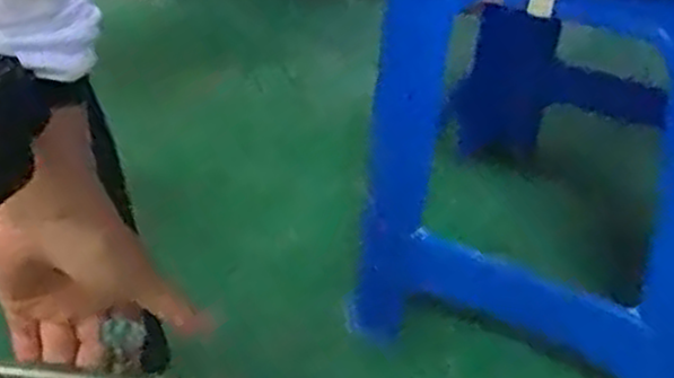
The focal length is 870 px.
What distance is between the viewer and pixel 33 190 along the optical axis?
1.495 feet

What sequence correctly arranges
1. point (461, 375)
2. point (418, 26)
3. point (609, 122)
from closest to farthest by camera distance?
1. point (418, 26)
2. point (461, 375)
3. point (609, 122)

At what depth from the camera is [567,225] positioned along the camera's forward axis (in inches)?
39.50

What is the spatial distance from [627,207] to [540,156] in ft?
0.359

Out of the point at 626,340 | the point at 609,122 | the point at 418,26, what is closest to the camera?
the point at 418,26

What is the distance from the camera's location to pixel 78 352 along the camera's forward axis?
54.6cm

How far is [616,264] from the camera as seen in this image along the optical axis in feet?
3.235

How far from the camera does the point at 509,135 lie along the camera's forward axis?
3.312 feet

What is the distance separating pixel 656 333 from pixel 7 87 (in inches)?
21.61

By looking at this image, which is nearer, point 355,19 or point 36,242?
point 36,242

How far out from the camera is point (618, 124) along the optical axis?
937mm

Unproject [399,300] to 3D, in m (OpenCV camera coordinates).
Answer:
(0.060, 0.106, 0.840)

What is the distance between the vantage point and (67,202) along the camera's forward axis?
462mm

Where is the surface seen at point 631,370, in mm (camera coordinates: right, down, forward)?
(241, 148, 724)

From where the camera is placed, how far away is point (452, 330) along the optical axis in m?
0.816

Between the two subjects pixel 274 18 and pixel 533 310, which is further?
pixel 274 18

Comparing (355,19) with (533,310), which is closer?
(533,310)

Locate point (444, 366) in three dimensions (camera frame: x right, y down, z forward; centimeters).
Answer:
(10.0, 16.4, 82.0)

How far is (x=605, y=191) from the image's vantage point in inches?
38.23

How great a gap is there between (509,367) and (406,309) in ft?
0.358

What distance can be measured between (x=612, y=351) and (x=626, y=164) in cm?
28.6

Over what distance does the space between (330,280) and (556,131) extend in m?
0.305

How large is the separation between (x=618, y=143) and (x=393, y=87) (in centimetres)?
36.0
